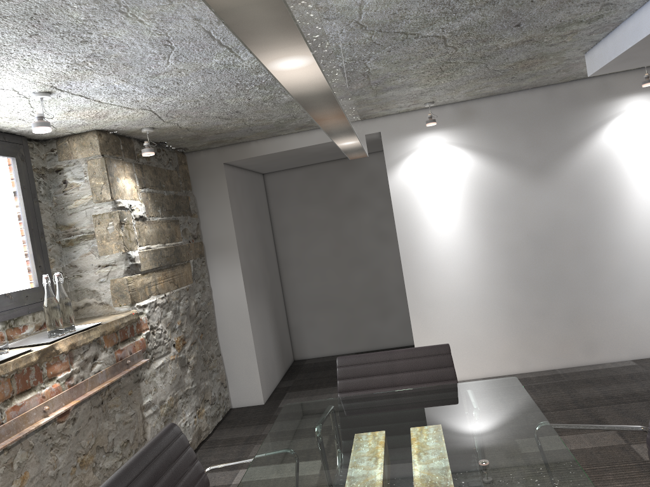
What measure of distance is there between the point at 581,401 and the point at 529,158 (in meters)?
1.79

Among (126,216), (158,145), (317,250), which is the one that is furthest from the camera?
(317,250)

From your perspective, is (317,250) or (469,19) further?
(317,250)

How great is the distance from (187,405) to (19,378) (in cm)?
168

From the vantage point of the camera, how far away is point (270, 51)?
71 cm

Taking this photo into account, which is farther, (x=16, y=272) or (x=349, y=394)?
(x=16, y=272)

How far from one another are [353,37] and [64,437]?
215cm

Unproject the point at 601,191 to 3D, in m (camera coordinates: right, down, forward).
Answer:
(2.07, -0.39, 4.22)

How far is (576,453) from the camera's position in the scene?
2938mm

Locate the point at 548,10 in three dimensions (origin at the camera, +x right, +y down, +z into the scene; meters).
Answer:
(0.96, -1.00, 2.42)

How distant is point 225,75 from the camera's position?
2.61 m

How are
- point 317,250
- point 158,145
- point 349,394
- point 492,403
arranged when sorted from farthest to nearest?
point 317,250, point 158,145, point 349,394, point 492,403

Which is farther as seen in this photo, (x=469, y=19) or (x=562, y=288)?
(x=562, y=288)

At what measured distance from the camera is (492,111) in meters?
4.28

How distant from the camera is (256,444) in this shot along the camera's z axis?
3789mm

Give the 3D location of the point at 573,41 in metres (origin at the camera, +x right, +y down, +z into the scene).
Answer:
(1.34, -1.09, 3.03)

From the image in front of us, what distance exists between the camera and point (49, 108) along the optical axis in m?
2.67

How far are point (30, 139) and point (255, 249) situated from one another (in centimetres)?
228

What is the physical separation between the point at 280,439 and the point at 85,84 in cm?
167

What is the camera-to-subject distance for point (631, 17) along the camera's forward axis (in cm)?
270

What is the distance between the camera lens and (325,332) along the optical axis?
5942 millimetres

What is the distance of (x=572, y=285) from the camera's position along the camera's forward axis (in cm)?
428

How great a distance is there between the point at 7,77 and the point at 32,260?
47.5 inches
